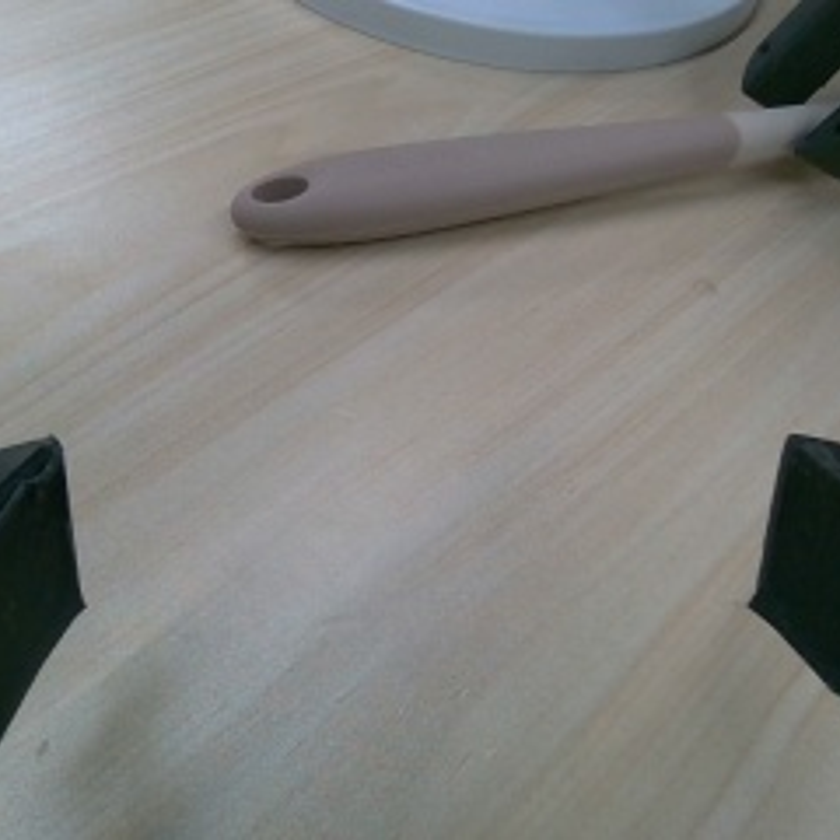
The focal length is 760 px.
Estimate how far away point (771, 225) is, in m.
0.201
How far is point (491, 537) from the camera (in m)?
0.142
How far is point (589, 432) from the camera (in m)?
0.157
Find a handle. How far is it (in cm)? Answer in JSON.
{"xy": [495, 173], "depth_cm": 17.9}
